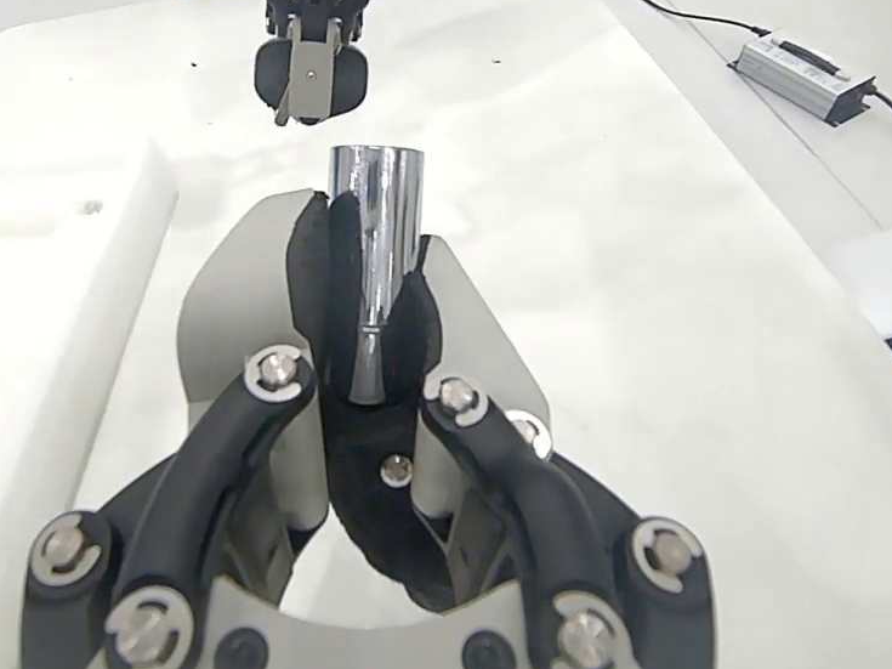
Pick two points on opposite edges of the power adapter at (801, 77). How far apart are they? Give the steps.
Actual size ≈ 29.3 cm
Edges: (740, 51), (867, 106)
Apparent size = √((867 - 740)² + (106 - 51)²) = 138 px
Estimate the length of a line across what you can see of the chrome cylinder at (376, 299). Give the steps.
Actual size ≈ 5.0 cm
Edges: (376, 146), (376, 404)
Apparent size = 404 - 146 = 258 px
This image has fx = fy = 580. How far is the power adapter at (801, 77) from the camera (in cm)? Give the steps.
Distance = focal length · actual size / apparent size = 580 · 29.3 / 138 = 123.1 cm
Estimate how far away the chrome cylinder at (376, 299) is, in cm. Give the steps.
Distance = focal length · actual size / apparent size = 580 · 5.0 / 258 = 11.2 cm
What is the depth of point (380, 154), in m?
0.113
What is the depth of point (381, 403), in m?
0.110
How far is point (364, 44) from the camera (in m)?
0.490
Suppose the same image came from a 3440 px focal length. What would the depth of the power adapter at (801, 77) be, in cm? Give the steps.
Distance = focal length · actual size / apparent size = 3440 · 29.3 / 138 = 730.4 cm
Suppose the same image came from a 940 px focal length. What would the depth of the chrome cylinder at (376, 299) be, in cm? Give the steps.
Distance = focal length · actual size / apparent size = 940 · 5.0 / 258 = 18.2 cm
